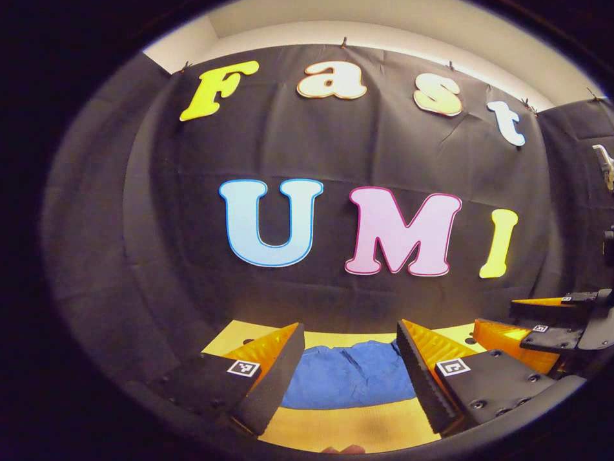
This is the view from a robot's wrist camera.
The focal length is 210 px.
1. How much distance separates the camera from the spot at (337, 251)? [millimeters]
637 millimeters
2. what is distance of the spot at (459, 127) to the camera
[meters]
0.453 meters
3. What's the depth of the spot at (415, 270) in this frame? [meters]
0.590 meters
